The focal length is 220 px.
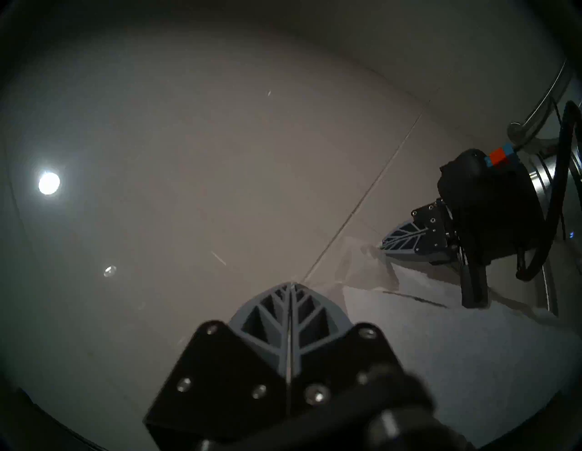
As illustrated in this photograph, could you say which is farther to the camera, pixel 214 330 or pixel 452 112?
pixel 452 112

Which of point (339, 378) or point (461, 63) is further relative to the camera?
point (461, 63)

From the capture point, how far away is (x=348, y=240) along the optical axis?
0.27 m

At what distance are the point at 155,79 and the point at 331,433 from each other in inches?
20.47

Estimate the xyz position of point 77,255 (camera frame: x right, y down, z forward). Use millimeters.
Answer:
(-189, 26, 165)

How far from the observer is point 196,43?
51.5 cm

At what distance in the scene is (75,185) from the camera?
7.83 inches

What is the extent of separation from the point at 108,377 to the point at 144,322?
5.0 centimetres

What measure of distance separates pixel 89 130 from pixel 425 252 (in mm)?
434

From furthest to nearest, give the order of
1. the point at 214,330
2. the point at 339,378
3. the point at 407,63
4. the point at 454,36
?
the point at 407,63 → the point at 454,36 → the point at 214,330 → the point at 339,378

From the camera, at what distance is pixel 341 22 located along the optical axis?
808 millimetres

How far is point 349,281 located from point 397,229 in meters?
0.08

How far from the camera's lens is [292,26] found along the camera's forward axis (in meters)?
0.91

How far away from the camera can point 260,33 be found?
2.407 ft

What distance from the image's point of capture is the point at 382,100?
0.65 m

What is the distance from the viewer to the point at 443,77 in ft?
2.44

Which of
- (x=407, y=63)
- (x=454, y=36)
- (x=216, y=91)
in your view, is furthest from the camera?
(x=407, y=63)

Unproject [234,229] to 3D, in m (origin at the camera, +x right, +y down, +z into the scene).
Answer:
(-0.059, 0.003, 0.231)

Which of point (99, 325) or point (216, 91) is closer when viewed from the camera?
point (99, 325)

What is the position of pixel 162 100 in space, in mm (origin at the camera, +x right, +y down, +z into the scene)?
(-209, -205, 324)

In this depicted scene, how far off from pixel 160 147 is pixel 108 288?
186mm

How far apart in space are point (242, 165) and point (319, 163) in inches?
4.88

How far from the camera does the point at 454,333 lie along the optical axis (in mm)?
231
